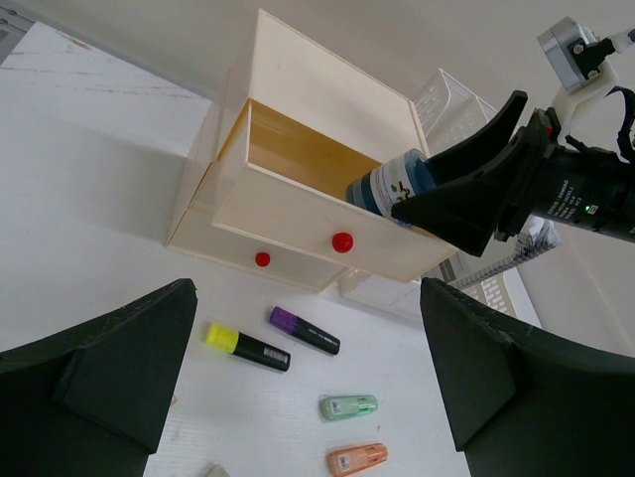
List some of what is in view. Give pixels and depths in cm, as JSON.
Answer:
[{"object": "open drawer", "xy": [299, 215], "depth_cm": 32.0}]

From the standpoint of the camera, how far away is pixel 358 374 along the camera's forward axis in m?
0.53

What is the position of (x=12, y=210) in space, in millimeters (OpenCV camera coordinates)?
(-319, -35, 398)

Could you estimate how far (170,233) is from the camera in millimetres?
474

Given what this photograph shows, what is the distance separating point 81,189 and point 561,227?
1.00 m

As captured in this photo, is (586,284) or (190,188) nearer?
(190,188)

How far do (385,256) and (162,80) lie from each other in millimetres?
496

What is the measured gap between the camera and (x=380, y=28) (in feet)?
2.04

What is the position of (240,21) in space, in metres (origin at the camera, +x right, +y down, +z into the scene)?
(-0.124, -0.346, 0.600)

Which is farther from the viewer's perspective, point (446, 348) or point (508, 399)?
point (446, 348)

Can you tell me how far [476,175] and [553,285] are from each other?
791 millimetres

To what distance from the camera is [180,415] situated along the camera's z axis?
382mm

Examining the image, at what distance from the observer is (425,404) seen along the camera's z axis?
0.57m

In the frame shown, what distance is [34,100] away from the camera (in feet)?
1.57

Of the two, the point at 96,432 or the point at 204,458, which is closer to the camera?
the point at 96,432

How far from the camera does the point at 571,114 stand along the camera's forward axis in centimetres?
26.3

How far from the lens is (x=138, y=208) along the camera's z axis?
48.1 cm

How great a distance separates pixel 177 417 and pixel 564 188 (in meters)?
0.39
